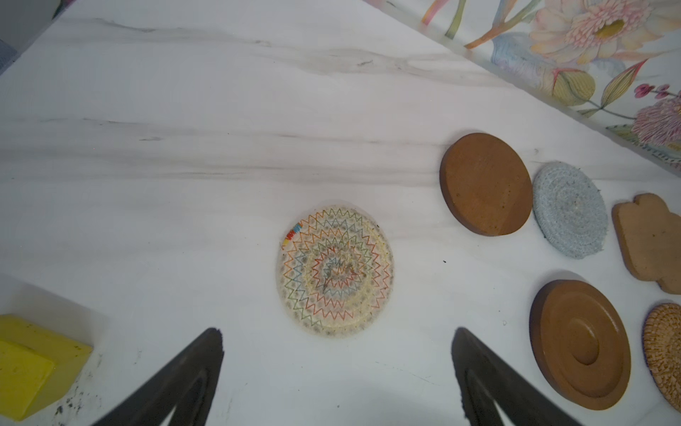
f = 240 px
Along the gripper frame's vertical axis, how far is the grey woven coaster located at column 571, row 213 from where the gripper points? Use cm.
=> 4.2 cm down
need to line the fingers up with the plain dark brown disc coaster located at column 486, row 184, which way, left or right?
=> Right
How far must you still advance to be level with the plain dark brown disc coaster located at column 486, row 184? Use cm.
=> 17.3 cm
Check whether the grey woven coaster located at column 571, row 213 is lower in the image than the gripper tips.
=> No
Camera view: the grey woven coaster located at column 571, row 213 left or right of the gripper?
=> Right
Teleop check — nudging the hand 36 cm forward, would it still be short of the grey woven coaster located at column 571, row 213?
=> No
